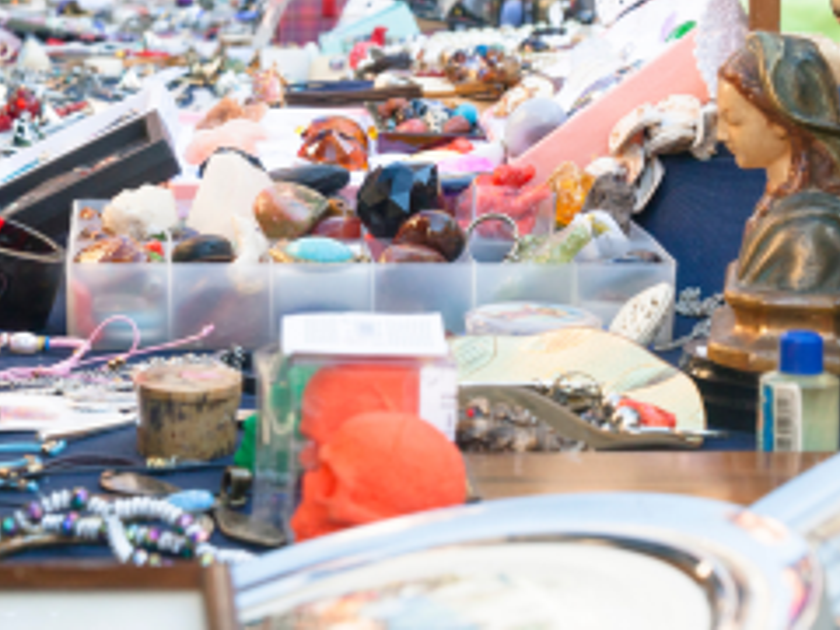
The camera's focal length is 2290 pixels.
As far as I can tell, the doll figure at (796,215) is one hundred four centimetres from the camera.
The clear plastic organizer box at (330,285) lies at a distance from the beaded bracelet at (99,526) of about thirty-three centimetres.
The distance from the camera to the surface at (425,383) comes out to ninety-two centimetres.
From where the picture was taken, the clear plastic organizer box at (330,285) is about one hundred twenty-one centimetres away.
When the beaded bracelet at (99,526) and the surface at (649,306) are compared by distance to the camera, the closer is the beaded bracelet at (99,526).
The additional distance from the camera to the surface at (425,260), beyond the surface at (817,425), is twenty-eight centimetres.
